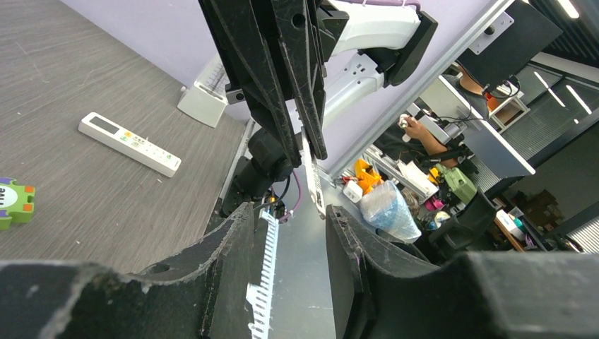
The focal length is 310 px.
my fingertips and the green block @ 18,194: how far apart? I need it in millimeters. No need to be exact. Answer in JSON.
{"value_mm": 334}
